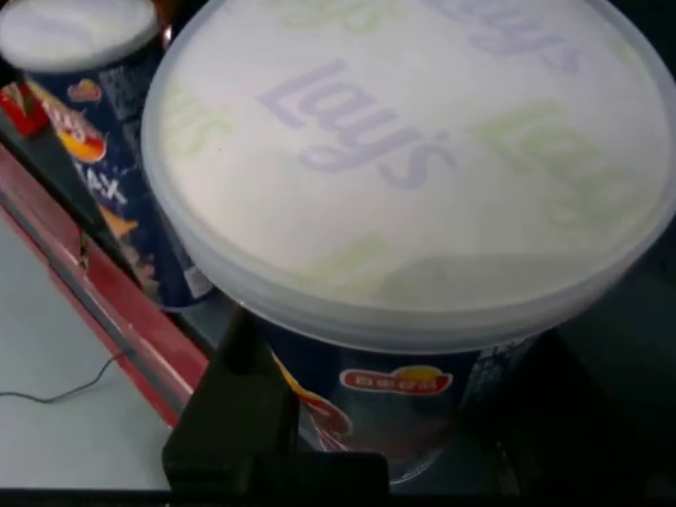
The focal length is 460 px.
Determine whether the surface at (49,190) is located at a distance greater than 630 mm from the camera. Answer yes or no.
No
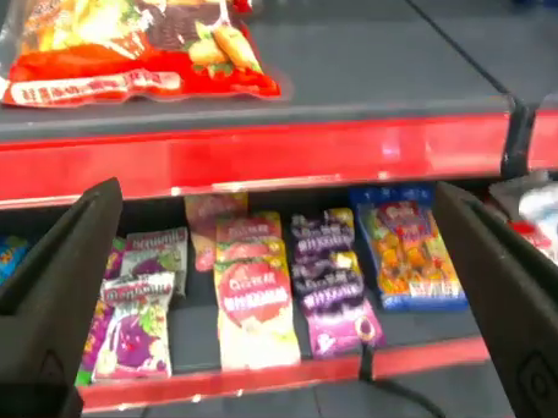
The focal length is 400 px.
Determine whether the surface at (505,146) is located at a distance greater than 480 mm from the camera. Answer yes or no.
No
